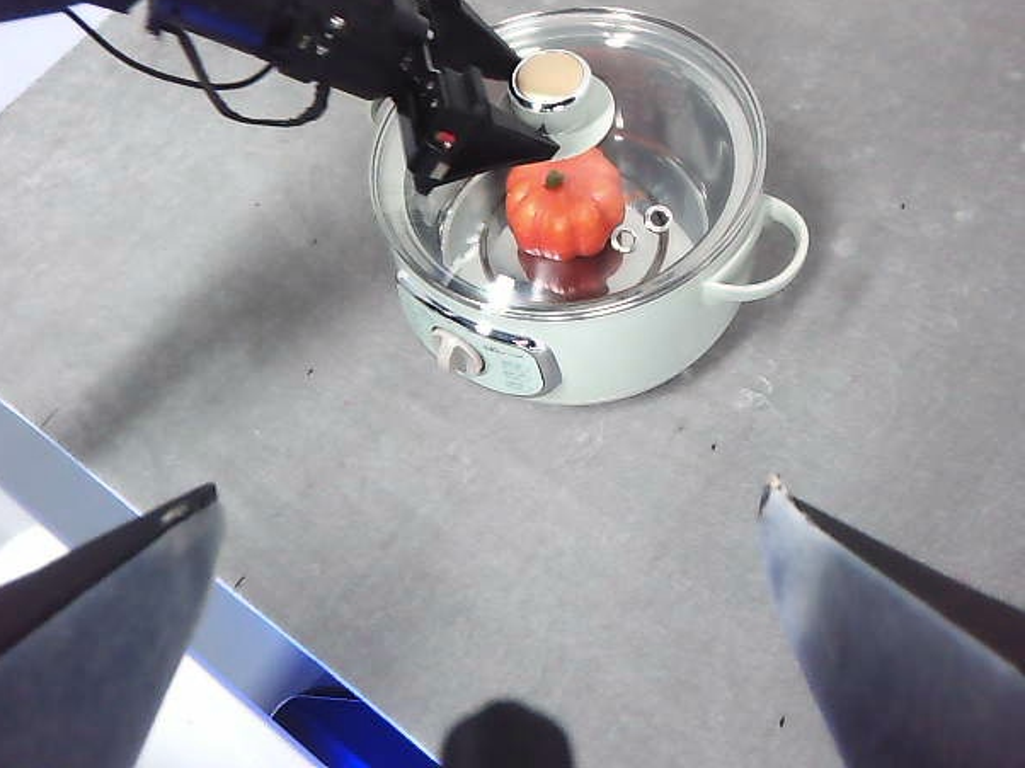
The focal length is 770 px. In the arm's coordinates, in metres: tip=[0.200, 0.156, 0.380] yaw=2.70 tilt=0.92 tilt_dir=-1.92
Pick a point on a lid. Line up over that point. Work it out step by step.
Lid: at (652, 116)
Where the gripper would land: (562, 727)
Error right in the picture ≈ 0.079 m
Error up in the picture ≈ 0.366 m
Picture right, in the arm's axes = (cos(yaw), sin(yaw)) = (cos(2.70), sin(2.70)) = (-0.904, 0.427)
Picture up, in the arm's axes = (-sin(yaw), cos(yaw)) = (-0.427, -0.904)
Move = error right × picture right + error up × picture up = 0.079 × (-0.904, 0.427) + 0.366 × (-0.427, -0.904) = (-0.228, -0.297) m
Goal = tip + move = (0.200, 0.156) + (-0.228, -0.297) = (-0.028, -0.141) m
Length of the move = √((-0.228)² + (-0.297)²) = 0.374 m
Lined up already (within 0.02 m)? 0.374 ≥ 0.02, so no
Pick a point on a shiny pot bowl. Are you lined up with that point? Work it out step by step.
Shiny pot bowl: at (588, 329)
Where the gripper would land: (562, 727)
Error right in the picture ≈ 0.026 m
Error up in the picture ≈ 0.186 m
Picture right, in the arm's axes = (cos(yaw), sin(yaw)) = (cos(2.70), sin(2.70)) = (-0.904, 0.427)
Picture up, in the arm's axes = (-sin(yaw), cos(yaw)) = (-0.427, -0.904)
Move = error right × picture right + error up × picture up = 0.026 × (-0.904, 0.427) + 0.186 × (-0.427, -0.904) = (-0.103, -0.157) m
Goal = tip + move = (0.200, 0.156) + (-0.103, -0.157) = (0.097, -0.001) m
Length of the move = √((-0.103)² + (-0.157)²) = 0.188 m
Lined up (within 0.02 m)? 0.188 ≥ 0.02, so no
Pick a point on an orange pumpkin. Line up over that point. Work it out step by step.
Orange pumpkin: at (566, 205)
Where the gripper would land: (562, 727)
Error right in the picture ≈ 0.017 m
Error up in the picture ≈ 0.285 m
Picture right, in the arm's axes = (cos(yaw), sin(yaw)) = (cos(2.70), sin(2.70)) = (-0.904, 0.427)
Picture up, in the arm's axes = (-sin(yaw), cos(yaw)) = (-0.427, -0.904)
Move = error right × picture right + error up × picture up = 0.017 × (-0.904, 0.427) + 0.285 × (-0.427, -0.904) = (-0.137, -0.250) m
Goal = tip + move = (0.200, 0.156) + (-0.137, -0.250) = (0.063, -0.094) m
Length of the move = √((-0.137)² + (-0.250)²) = 0.285 m
Lined up already (within 0.02 m)? 0.285 ≥ 0.02, so no
